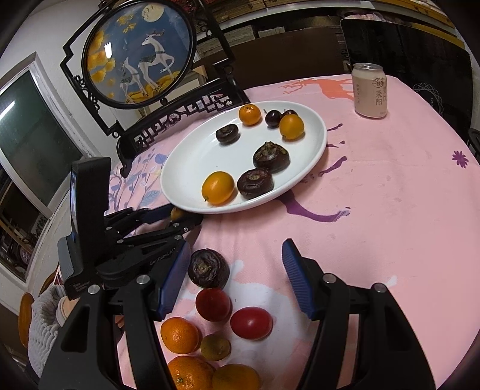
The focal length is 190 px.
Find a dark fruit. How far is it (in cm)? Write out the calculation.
Position in the image: (255, 182)
Opposite edges: (238, 190), (271, 175)
Size in the image = √((271 − 238)² + (190 − 175)²) = 36 px
Actual size ≈ 4.0 cm
Depth = focal length × actual size ÷ size in the image = 190 × 4.0 ÷ 36 = 21.1 cm
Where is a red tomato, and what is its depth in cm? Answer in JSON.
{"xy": [249, 322], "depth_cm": 11.2}
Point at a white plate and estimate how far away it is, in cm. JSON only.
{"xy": [199, 154], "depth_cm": 31.9}
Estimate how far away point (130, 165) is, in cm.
46.6
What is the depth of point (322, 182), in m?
0.193
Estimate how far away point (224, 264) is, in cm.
16.4
